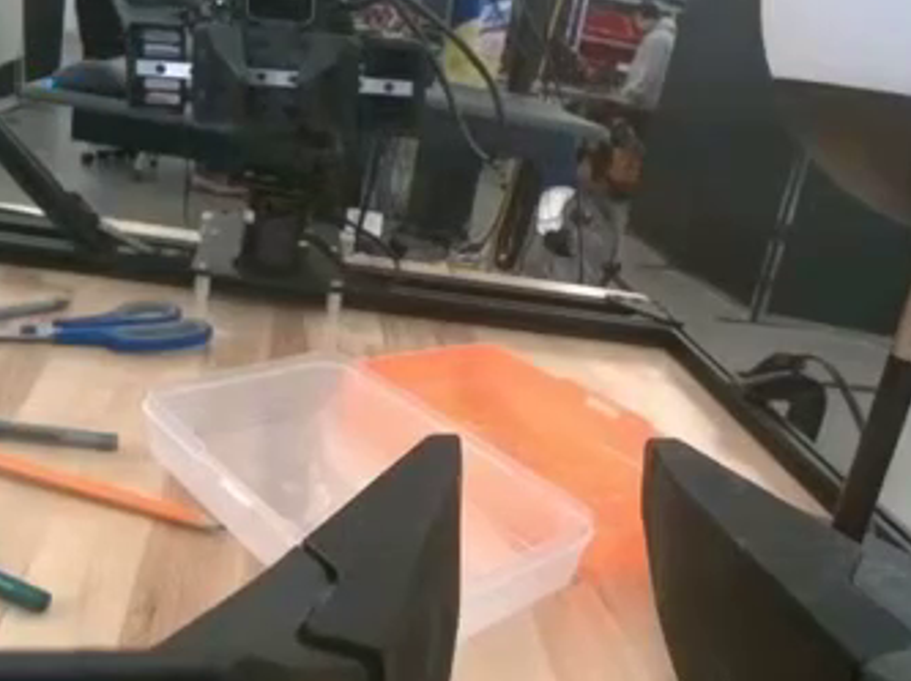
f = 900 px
The axial distance from the jaws to the box at (283, 433) is 36.1cm.
In this image, the box at (283, 433) sits on the gripper's left.
